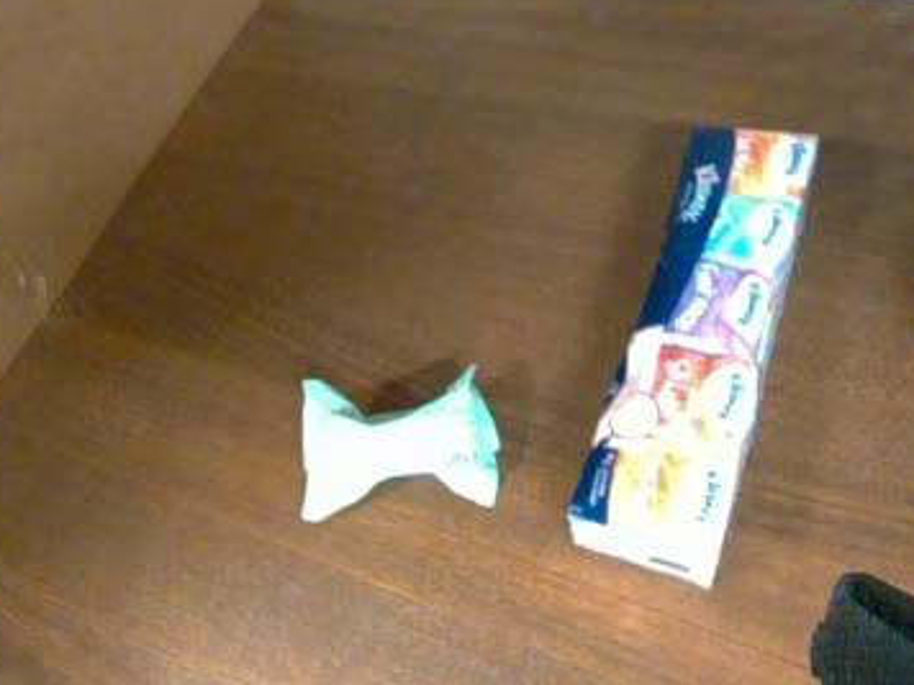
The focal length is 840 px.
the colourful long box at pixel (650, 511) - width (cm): 6.6
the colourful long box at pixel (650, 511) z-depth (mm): 403
